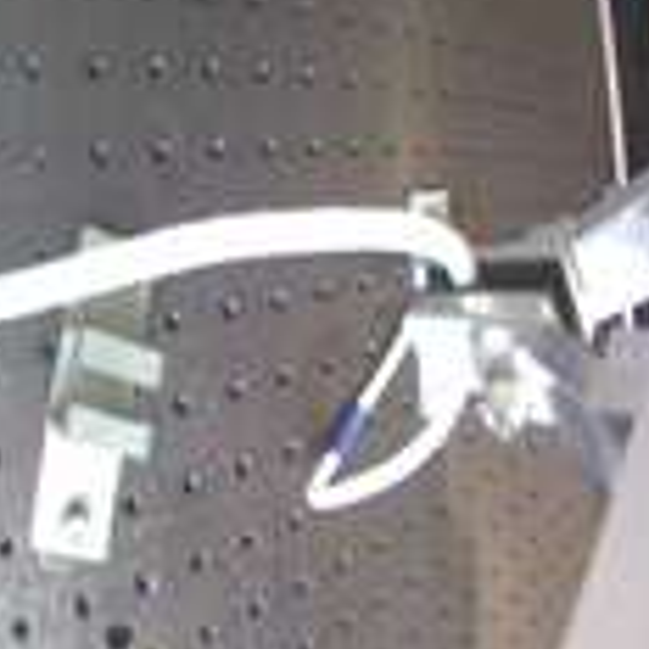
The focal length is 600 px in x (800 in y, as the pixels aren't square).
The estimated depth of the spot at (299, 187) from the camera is 27.0 centimetres.
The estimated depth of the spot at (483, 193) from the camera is 35.7 centimetres.
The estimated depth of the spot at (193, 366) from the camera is 23.7 centimetres.
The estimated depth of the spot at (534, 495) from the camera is 40.0 centimetres.
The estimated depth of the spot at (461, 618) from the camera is 34.8 centimetres.
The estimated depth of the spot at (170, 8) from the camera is 22.9 centimetres.
